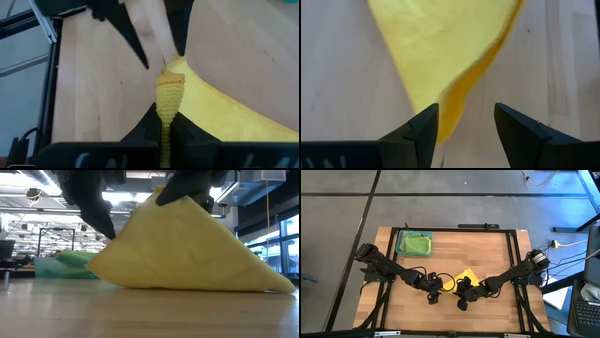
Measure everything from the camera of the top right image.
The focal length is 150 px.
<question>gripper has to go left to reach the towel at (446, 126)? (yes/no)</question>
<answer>Yes</answer>
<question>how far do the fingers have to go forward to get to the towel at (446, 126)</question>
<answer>Approx. 0.07 m</answer>
